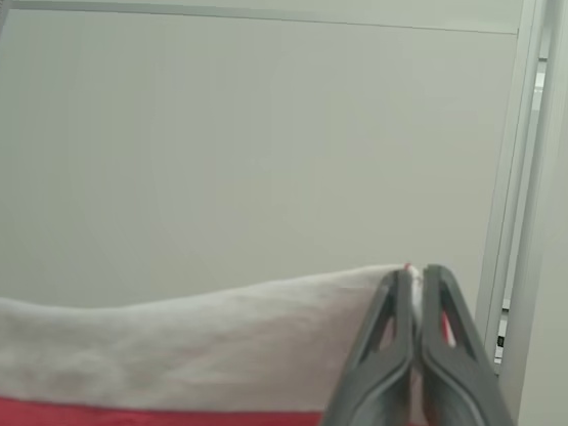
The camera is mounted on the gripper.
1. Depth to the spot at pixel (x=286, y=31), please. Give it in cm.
Looks like 88.9 centimeters.
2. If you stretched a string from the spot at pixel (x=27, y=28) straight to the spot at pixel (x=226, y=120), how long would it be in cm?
It comes to 50.6 centimeters.
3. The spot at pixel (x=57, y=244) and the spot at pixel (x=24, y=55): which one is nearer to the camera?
Pretty sure it's the spot at pixel (x=57, y=244).
